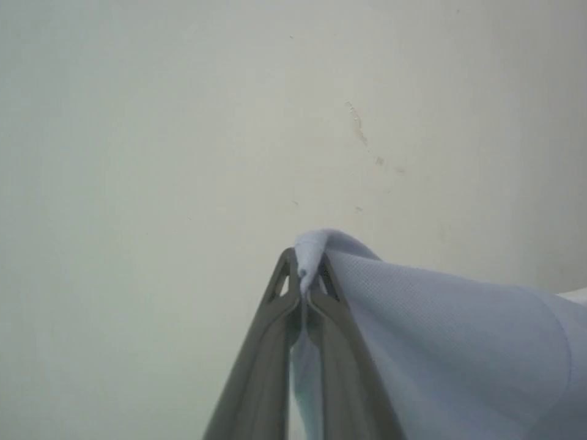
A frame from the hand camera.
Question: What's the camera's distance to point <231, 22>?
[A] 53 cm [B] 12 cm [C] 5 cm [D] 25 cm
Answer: [A] 53 cm

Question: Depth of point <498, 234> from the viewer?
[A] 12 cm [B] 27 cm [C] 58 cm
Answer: [C] 58 cm

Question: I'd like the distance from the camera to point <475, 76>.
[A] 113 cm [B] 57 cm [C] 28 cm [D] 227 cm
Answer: [B] 57 cm

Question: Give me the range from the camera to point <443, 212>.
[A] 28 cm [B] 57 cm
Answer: [B] 57 cm

